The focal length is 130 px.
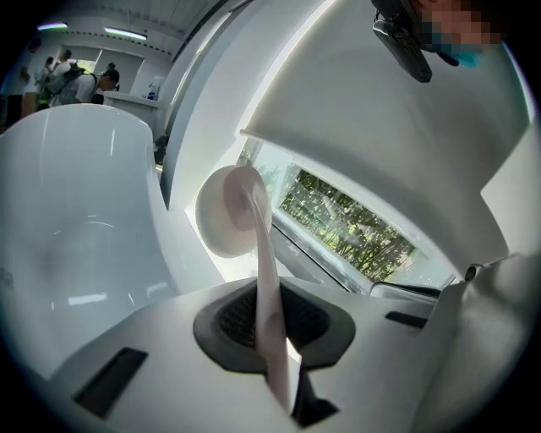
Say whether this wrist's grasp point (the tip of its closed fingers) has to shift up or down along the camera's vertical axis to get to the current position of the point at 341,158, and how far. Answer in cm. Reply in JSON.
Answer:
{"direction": "up", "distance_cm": 16.8}

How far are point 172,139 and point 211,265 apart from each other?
0.449m

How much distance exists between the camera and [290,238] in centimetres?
49.4

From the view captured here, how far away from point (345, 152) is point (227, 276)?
382mm

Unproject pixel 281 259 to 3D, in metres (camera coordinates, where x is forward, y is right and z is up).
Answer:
(0.417, 0.039, -0.146)

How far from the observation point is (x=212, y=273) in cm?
27.8

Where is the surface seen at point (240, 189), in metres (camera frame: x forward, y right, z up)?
(0.144, -0.034, 0.030)

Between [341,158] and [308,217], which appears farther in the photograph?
[308,217]

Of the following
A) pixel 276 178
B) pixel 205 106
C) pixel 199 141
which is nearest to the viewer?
pixel 205 106

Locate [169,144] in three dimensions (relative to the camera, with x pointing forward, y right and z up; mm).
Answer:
(371, -379, 270)

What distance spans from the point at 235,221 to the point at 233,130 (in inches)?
14.96

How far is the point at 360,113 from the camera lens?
191mm

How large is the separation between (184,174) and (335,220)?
0.727 metres

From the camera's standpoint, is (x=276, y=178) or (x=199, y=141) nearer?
(x=199, y=141)

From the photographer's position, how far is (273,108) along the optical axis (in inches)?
12.05

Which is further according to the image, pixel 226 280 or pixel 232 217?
pixel 226 280

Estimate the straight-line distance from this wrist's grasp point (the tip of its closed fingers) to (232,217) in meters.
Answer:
0.073

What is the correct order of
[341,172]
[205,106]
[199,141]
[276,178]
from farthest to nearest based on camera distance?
[276,178], [199,141], [205,106], [341,172]

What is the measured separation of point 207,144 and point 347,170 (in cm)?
38.4

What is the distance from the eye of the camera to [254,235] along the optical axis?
0.472 feet

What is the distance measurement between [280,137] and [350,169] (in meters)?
0.189

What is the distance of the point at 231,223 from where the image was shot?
0.426 ft

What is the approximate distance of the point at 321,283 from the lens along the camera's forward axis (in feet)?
1.111

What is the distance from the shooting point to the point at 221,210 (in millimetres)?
129

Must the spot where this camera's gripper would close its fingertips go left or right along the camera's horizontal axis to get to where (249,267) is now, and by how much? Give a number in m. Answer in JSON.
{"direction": "left", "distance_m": 0.066}

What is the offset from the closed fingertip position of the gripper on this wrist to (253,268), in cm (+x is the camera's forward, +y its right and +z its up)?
(23.9, -5.7, -9.8)

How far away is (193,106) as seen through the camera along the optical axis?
0.249 meters
